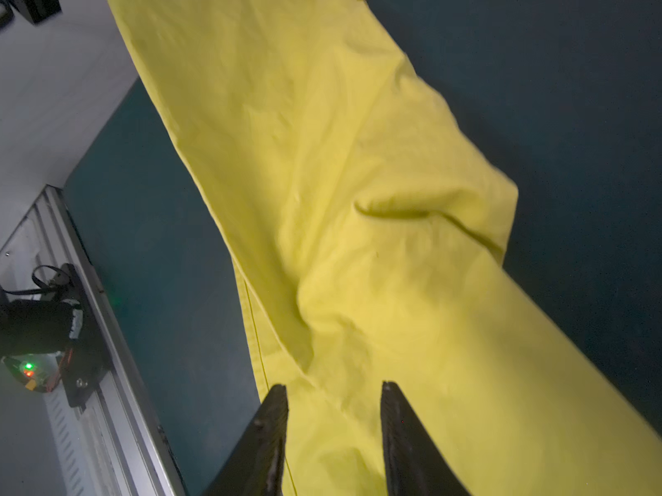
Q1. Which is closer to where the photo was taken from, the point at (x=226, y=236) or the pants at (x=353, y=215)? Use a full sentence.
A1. Out of the point at (x=226, y=236) and the pants at (x=353, y=215), closest to the camera is the pants at (x=353, y=215).

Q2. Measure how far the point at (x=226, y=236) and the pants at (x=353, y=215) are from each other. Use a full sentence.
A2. The segment joining the point at (x=226, y=236) and the pants at (x=353, y=215) has a length of 0.11 m.

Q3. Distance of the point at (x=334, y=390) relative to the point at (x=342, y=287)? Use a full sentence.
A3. Measured point to point, the point at (x=342, y=287) and the point at (x=334, y=390) are 0.08 m apart.

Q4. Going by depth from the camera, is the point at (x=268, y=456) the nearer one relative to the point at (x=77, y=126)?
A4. yes

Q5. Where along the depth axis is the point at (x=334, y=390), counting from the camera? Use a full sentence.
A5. The distance between the lens and the point at (x=334, y=390) is 0.22 m.

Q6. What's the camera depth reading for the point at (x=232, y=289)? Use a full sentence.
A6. The point at (x=232, y=289) has a depth from the camera of 0.30 m.

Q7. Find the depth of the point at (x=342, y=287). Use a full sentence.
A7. From where the picture was taken, the point at (x=342, y=287) is about 0.20 m away.

